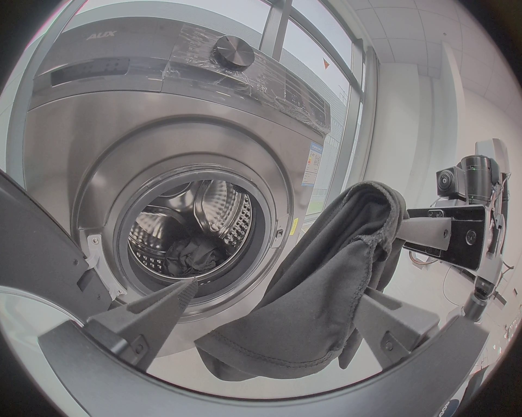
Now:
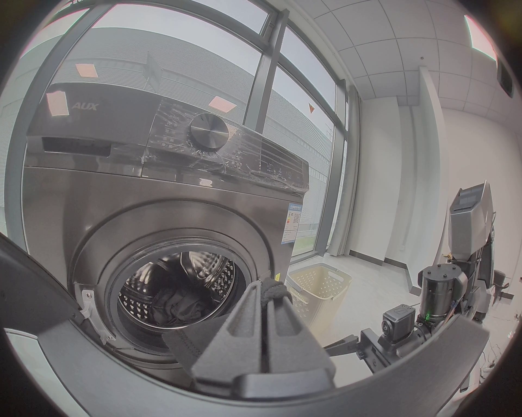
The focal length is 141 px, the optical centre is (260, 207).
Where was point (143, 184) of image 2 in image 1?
[162, 99]
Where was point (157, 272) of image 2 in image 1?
[170, 225]
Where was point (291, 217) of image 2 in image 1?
[312, 157]
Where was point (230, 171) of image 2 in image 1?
[255, 94]
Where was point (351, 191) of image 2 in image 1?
[364, 154]
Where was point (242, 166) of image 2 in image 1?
[267, 90]
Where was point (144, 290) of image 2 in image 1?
[158, 246]
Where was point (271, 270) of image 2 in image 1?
[290, 214]
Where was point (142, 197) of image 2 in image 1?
[160, 114]
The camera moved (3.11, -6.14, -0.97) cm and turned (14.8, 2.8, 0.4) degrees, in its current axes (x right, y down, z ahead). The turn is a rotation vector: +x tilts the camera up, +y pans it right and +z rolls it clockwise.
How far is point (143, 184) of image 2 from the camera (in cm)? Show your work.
Same point in image 1: (162, 99)
Lens distortion: too large to triangulate
Estimated depth: about 15.1 cm
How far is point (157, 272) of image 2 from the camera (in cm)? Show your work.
Same point in image 1: (170, 225)
Lens distortion: too large to triangulate
Estimated depth: about 42.1 cm
